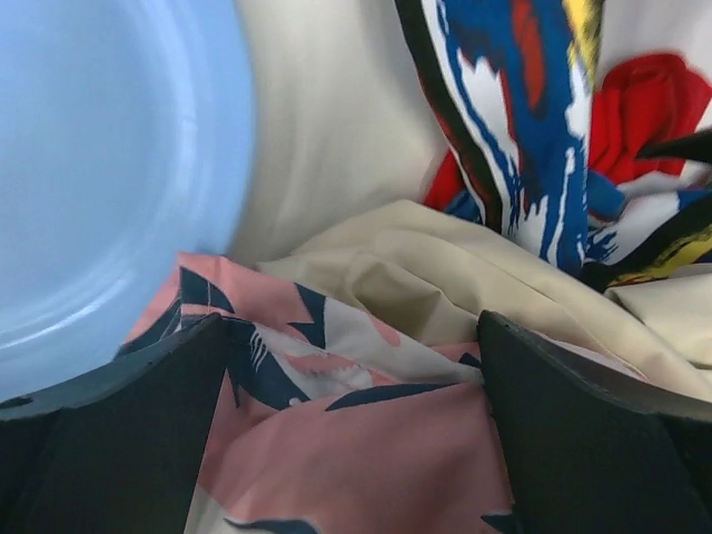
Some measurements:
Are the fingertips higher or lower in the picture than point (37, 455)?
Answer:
higher
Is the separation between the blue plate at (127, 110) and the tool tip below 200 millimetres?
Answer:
yes
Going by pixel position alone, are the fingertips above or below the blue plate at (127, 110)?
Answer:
below
